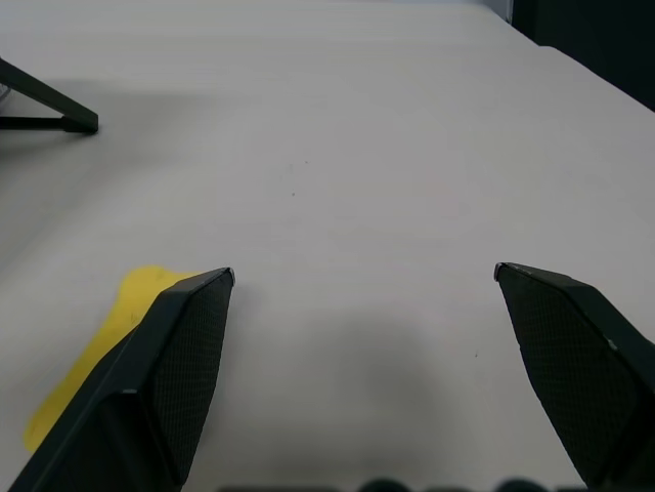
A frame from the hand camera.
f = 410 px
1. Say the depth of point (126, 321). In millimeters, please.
136 millimeters
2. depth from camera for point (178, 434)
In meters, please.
0.067 meters
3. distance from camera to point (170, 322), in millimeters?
68 millimeters
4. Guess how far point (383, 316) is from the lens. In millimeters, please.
141 millimeters
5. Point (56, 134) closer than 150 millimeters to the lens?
Nope
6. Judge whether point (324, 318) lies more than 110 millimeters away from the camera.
Yep
